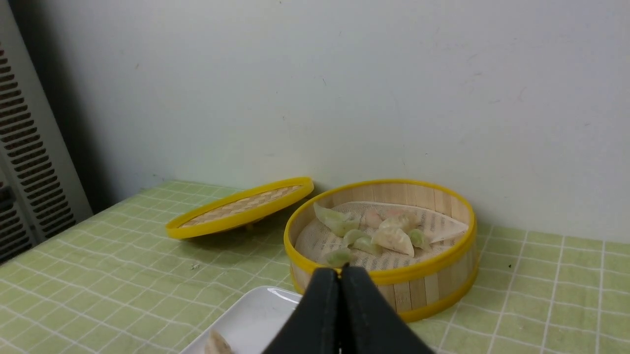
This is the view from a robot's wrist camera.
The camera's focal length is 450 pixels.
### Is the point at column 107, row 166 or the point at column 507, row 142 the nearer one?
The point at column 507, row 142 is nearer.

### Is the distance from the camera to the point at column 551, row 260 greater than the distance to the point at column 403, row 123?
Nope

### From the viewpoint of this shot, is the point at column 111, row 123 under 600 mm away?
Nope

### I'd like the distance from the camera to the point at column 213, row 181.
Roughly 1011 mm from the viewpoint.

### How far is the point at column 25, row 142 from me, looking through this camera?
Close to 1052 mm.

